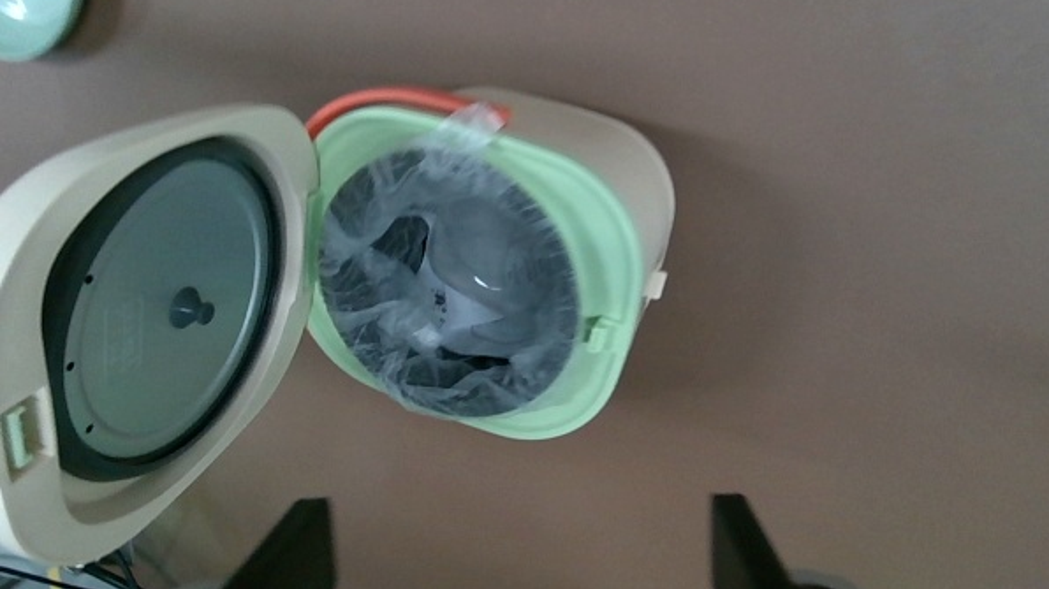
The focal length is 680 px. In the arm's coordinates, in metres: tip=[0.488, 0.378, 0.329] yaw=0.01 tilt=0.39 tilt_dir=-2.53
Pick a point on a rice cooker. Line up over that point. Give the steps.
Rice cooker: at (608, 366)
Going straight down, the gripper lands at: (717, 175)
Offset right in the image ≈ -0.027 m
Offset up in the image ≈ -0.056 m
Image right, in the arm's axes = (cos(yaw), sin(yaw)) = (cos(0.01), sin(0.01)) = (1.000, 0.010)
Image up, in the arm's axes = (-sin(yaw), cos(yaw)) = (-0.010, 1.000)
Move = offset right × image right + offset up × image up = -0.027 × (1.000, 0.010) + (-0.056) × (-0.010, 1.000) = (-0.026, -0.056) m
Target = tip + move = (0.488, 0.378) + (-0.026, -0.056) = (0.462, 0.322) m
Distance to move = √((-0.026)² + (-0.056)²) = 0.062 m
Already lined up (within 0.02 m)? 0.062 ≥ 0.02, so no
